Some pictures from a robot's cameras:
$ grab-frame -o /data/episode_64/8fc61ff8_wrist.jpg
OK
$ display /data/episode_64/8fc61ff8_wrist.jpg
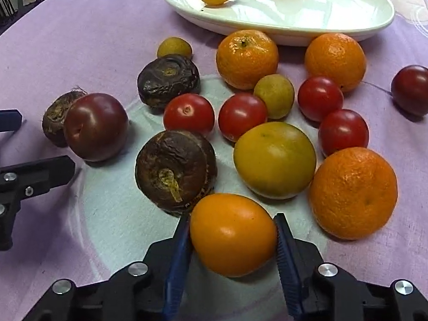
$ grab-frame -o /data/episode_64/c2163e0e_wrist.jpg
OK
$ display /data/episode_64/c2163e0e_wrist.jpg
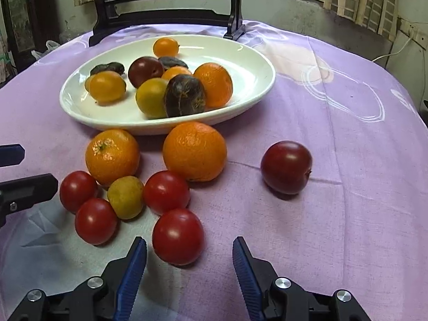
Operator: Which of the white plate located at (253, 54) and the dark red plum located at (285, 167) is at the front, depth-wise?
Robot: The dark red plum
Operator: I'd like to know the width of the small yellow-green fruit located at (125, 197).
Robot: 2.4 cm
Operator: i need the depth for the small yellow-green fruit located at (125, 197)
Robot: 13.2 cm
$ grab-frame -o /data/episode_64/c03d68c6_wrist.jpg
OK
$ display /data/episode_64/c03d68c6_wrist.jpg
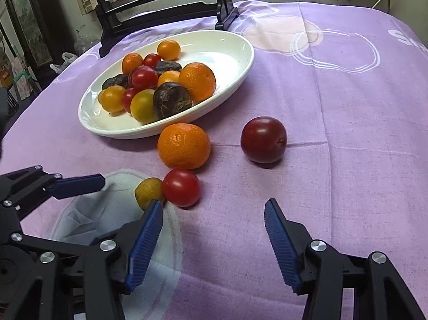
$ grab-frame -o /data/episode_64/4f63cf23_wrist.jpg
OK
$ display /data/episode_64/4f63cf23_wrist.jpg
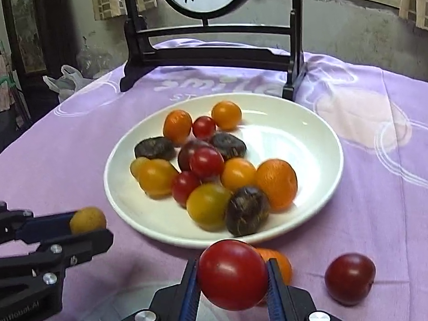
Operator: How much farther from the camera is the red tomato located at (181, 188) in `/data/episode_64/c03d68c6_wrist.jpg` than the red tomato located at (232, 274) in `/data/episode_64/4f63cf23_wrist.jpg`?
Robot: 5.7 cm
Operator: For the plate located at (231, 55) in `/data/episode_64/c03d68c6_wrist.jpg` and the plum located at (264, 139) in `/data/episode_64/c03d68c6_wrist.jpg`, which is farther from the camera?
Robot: The plate
